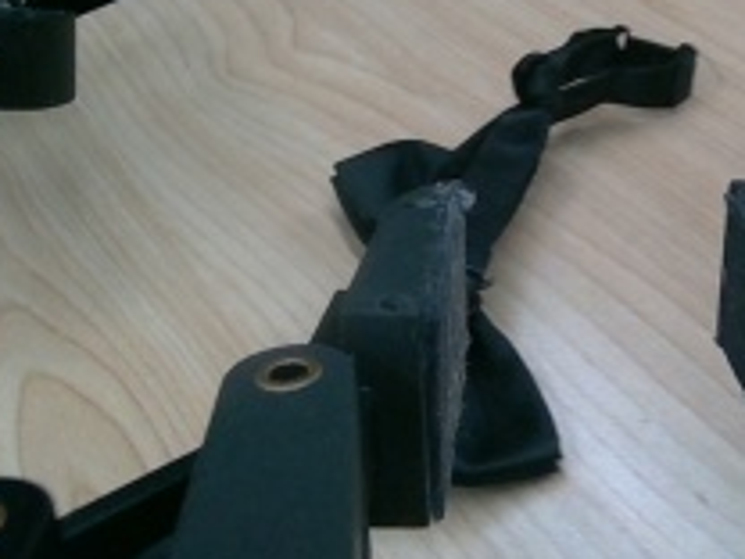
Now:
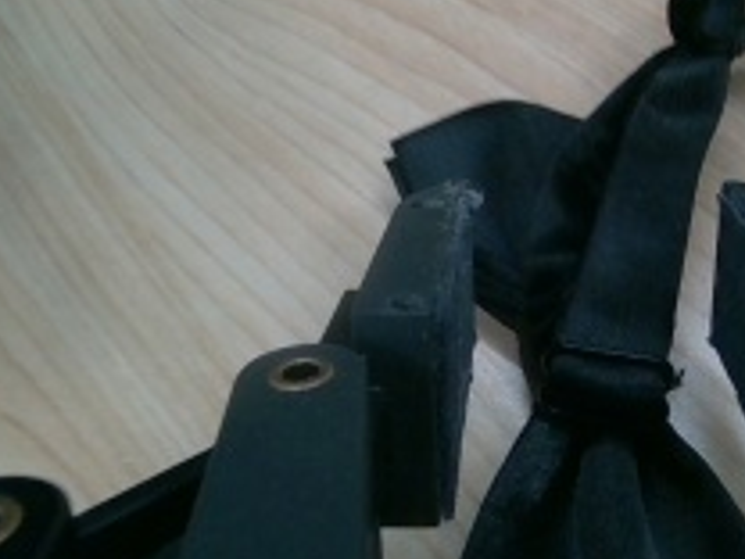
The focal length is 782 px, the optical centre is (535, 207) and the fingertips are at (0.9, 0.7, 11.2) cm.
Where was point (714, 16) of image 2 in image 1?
[538, 82]
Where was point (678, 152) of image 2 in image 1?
[512, 168]
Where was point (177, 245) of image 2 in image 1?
[187, 237]
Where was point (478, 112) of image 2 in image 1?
[388, 148]
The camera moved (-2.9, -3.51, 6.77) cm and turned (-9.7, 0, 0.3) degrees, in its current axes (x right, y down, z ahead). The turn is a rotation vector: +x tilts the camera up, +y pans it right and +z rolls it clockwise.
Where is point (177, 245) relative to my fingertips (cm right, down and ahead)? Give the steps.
Same point in image 1: (187, 237)
Lens distortion: small
With the camera's turn undone = (187, 237) rotated by (9.7, 0, -0.3) degrees = (184, 106)
Shift in y = 106 - 245 = -139 px
Pixels from centre = 106 - 207 = -101 px
Depth = (focal length * move down - pixels from centre * move ahead) / shift = (782 * (-3.51) - (-101) * 6.77) / (-139) = (-2744.82 - (-683.77)) / (-139) = -2061.05 / (-139) = 14.8 cm
Right of the camera = (x - centre x) * depth / focal length = (177 - 535) * 14.8 / 782 = -6.8 cm
Down from the camera = (y - centre y) * depth / focal length = (245 - 207) * 14.8 / 782 = 0.7 cm
Offset = (right, down, depth) - fingertips = (-6.8, 0.7, 14.8) - (0.9, 0.7, 11.2) = (-7.7, 0.0, 3.6) cm
Between the fingers? no
